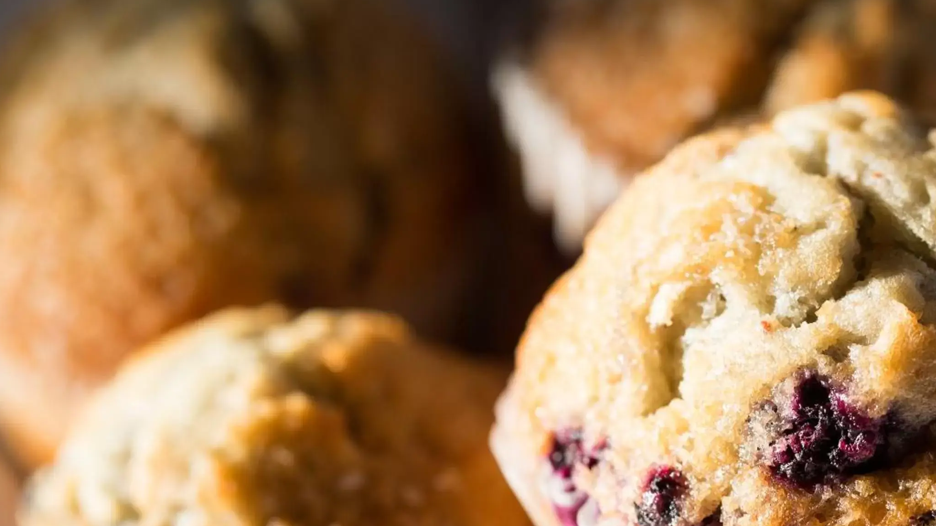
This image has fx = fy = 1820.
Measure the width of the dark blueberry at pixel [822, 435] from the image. 1.2 centimetres
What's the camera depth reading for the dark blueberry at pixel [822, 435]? 18.6 centimetres
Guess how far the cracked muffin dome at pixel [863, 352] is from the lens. 18.6 centimetres
